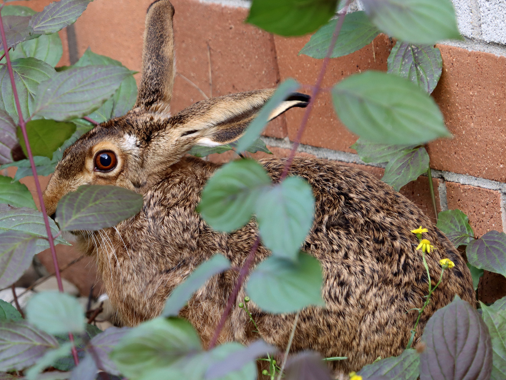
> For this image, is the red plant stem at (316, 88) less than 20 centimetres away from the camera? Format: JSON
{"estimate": false}
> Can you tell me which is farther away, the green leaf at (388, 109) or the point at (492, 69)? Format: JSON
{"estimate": "point at (492, 69)"}
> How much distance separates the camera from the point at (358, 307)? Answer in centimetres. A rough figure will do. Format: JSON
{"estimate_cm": 72}
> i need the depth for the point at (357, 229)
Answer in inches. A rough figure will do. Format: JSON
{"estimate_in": 30}
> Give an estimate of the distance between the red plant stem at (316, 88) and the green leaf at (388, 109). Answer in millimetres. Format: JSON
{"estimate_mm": 46}
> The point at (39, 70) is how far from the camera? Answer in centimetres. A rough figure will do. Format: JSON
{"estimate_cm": 74}
